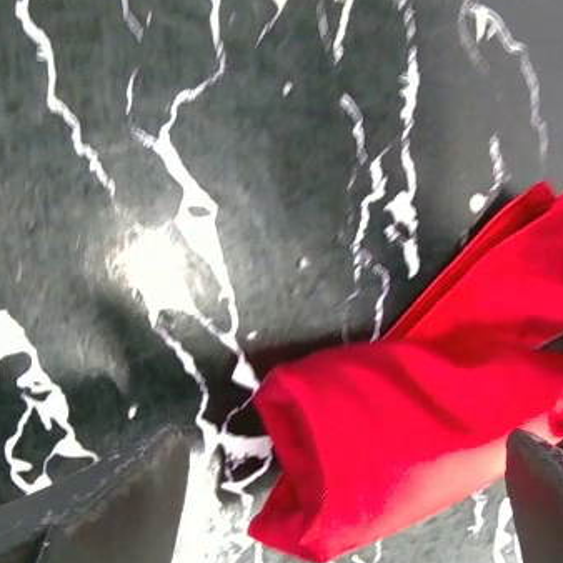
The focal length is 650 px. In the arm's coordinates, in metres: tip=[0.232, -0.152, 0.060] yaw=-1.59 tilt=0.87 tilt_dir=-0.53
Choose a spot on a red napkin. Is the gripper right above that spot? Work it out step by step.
Red napkin: at (387, 430)
Spot straight below the gripper: (308, 425)
Gap right in the image ≈ 0.021 m
Gap up in the image ≈ -0.003 m
Image right, in the arm's axes = (cos(yaw), sin(yaw)) = (cos(-1.59), sin(-1.59)) = (-0.019, -1.000)
Image up, in the arm's axes = (-sin(yaw), cos(yaw)) = (1.000, -0.019)
Move = gap right · image right + gap up · image up = 0.021 · (-0.019, -1.000) + (-0.003) · (1.000, -0.019) = (-0.003, -0.021) m
New position = tip + move = (0.232, -0.152) + (-0.003, -0.021) = (0.229, -0.173) m
Distance to move = √((-0.003)² + (-0.021)²) = 0.021 m
Lined up (within 0.02 m)? 0.021 ≥ 0.02, so no
